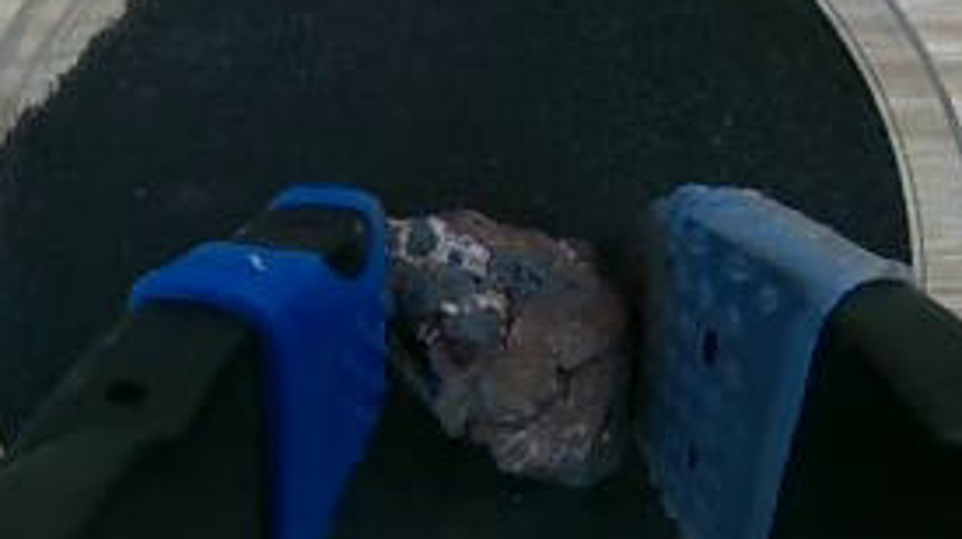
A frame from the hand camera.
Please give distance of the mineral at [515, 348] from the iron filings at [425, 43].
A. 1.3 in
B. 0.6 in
A.
